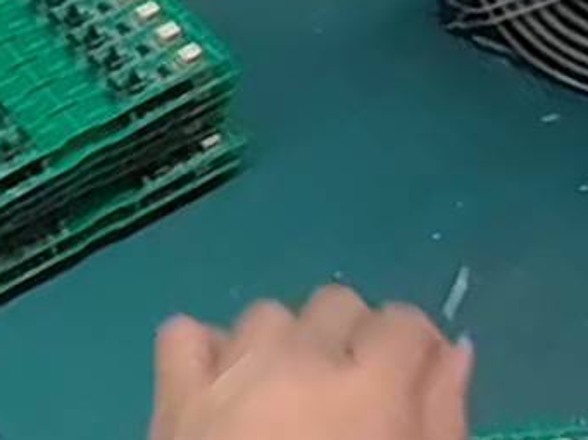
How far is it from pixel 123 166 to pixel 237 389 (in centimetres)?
16.6

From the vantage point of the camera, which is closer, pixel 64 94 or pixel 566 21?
pixel 64 94

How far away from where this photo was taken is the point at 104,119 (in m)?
0.428

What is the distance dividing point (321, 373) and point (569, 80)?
28.3cm

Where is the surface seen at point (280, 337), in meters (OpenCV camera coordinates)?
(-0.004, 0.033, 0.333)

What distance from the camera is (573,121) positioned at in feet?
1.785

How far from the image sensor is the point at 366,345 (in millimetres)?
329

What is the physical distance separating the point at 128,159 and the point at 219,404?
0.545ft

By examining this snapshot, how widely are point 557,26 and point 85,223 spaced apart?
22.6 centimetres

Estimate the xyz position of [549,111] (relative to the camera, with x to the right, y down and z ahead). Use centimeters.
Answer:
(12.0, -5.1, 54.7)

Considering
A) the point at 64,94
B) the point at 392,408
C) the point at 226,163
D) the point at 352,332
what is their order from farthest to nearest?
1. the point at 226,163
2. the point at 64,94
3. the point at 352,332
4. the point at 392,408

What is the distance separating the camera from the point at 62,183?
44.2cm

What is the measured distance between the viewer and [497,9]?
1.742ft

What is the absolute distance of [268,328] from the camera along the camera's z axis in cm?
34.0

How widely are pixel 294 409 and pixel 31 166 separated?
16.8 cm

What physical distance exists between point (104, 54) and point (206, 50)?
0.039m

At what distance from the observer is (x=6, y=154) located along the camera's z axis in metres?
0.413

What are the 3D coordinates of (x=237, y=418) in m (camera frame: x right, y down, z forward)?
(-0.015, 0.051, 0.306)

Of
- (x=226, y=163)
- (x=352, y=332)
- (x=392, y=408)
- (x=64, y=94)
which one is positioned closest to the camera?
(x=392, y=408)

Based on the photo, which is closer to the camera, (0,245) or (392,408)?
(392,408)

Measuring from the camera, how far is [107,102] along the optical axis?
429 millimetres

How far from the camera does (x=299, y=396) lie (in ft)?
0.977

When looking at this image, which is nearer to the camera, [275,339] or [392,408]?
[392,408]
